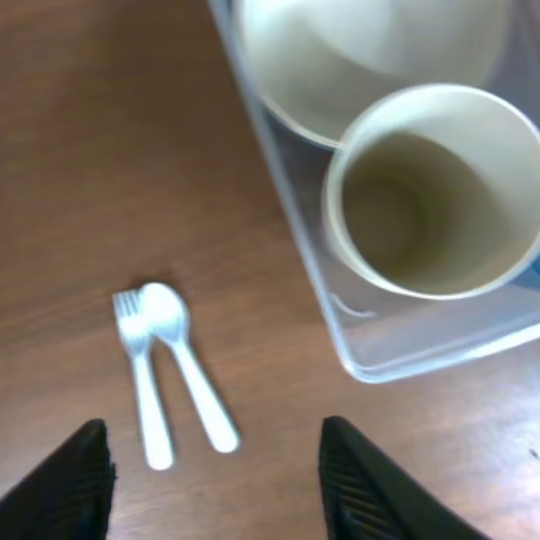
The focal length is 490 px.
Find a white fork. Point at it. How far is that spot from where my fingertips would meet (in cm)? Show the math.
Where the fingertips would meet: at (216, 443), depth ≈ 9.5 cm
White fork: at (131, 320), depth ≈ 41.9 cm
Ahead = object depth - fingertip depth = 41.9 - 9.5 = 32.4 cm
Right of the fingertips ≈ -7.6 cm
Down from the fingertips ≈ 0.8 cm
Straight-line distance = sqrt(ahead^2 + right^2 + down^2) = sqrt(32.4^2 + (-7.6)^2 + 0.8^2) = 33.3 cm
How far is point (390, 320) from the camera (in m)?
0.41
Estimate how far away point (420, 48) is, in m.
0.36
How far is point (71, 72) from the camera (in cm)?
41.4
